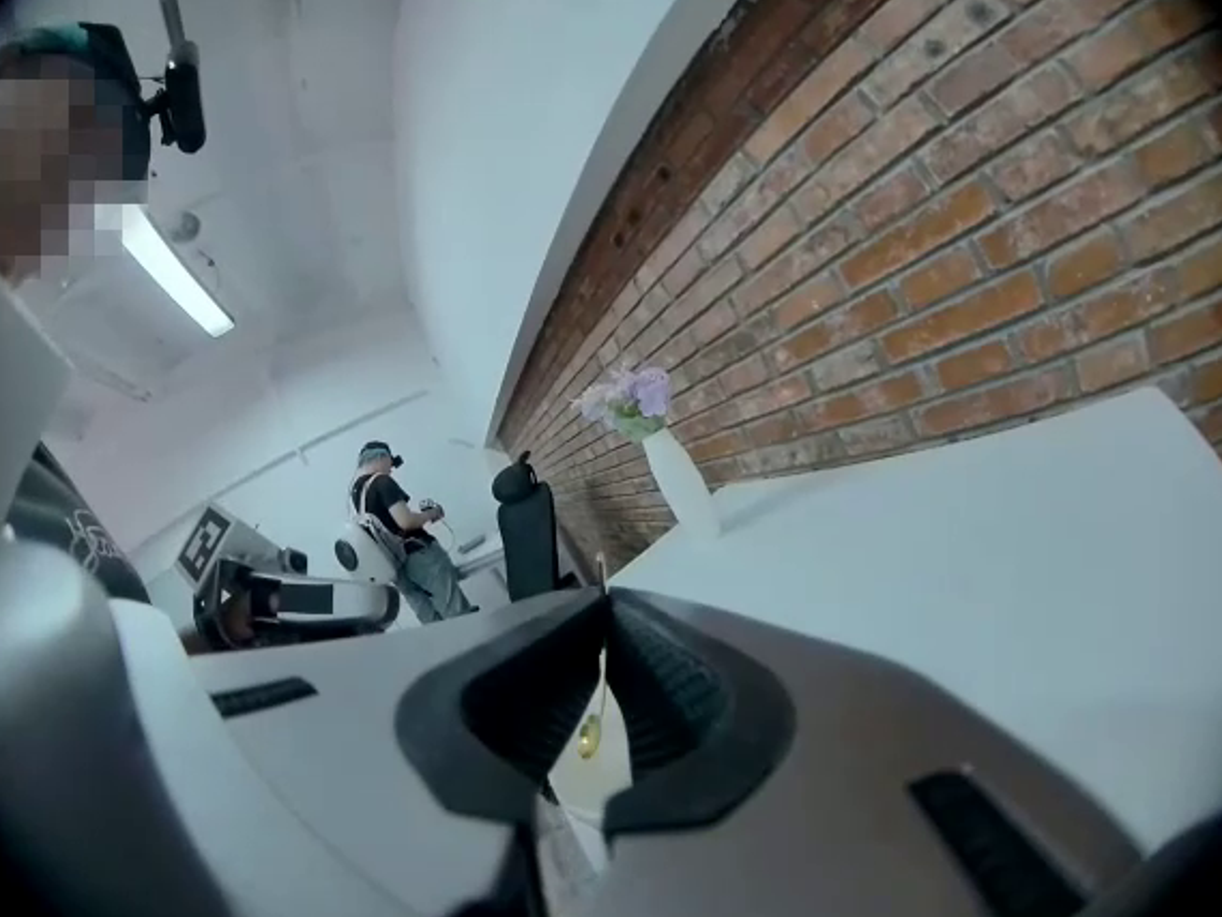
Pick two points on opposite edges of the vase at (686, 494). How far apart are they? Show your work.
Real size ≈ 20.8 cm
Endpoints: (655, 431), (708, 537)
Size in the image = √((708 − 655)² + (537 − 431)²) = 119 px
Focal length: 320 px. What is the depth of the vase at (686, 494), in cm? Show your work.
Distance from the camera = focal length × real size ÷ size in the image = 320 × 20.8 ÷ 119 = 55.9 cm
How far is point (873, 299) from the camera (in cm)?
35.9
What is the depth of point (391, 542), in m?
1.540
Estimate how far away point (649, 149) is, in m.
0.512
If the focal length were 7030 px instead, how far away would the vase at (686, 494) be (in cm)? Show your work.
Distance from the camera = focal length × real size ÷ size in the image = 7030 × 20.8 ÷ 119 = 1228.8 cm
